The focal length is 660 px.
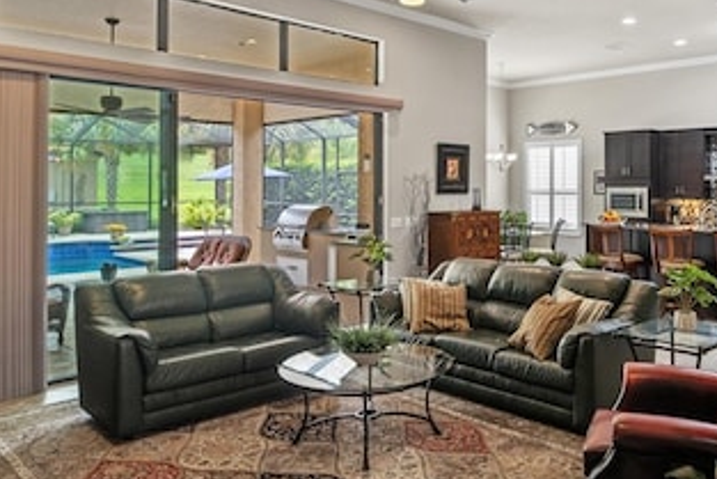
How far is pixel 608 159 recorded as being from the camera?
9.91 metres

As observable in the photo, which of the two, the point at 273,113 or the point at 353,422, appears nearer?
the point at 353,422

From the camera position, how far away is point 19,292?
5121mm

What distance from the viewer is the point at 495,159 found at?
35.2ft

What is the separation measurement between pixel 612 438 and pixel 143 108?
15.3 feet

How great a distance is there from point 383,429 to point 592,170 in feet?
25.3

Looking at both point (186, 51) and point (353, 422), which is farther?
point (186, 51)

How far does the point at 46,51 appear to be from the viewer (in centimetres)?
502

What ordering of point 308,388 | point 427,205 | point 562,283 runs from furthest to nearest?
point 427,205 > point 562,283 > point 308,388

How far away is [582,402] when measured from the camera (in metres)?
3.79

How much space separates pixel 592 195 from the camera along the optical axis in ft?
34.3

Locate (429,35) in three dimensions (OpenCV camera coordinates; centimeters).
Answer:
(83, -235, 735)

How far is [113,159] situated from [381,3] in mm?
3013

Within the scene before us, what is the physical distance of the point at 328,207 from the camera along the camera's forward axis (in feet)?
25.0

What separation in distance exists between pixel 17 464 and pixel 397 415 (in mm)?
2024

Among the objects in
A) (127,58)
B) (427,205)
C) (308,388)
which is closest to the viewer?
(308,388)

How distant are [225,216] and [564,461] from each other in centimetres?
478

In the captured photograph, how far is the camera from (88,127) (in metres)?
5.62

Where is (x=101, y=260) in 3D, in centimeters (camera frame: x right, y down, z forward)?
(-200, 13, 594)

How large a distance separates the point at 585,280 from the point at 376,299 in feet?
5.52

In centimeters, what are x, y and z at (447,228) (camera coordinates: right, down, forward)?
(102, -14, 726)

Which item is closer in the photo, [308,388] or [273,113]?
[308,388]

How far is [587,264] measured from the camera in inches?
261
